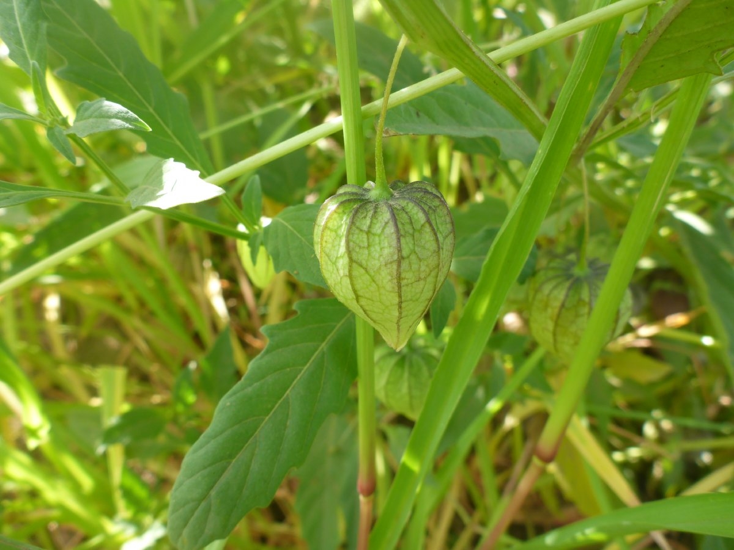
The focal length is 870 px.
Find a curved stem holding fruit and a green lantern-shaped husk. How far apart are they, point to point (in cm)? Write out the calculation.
Curved stem holding fruit: at (381, 127), depth ≈ 15.1 cm
Green lantern-shaped husk: at (385, 253), depth ≈ 14.8 cm
Difference across the image ≈ 2.2 cm
Depth difference = 15.1 - 14.8 = 0.3 cm
Total distance = √(difference across the image² + depth difference²) = √(2.2² + 0.3²) = 2.2 cm
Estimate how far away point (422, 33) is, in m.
0.139
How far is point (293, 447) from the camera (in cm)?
17.3
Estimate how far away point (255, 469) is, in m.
0.170
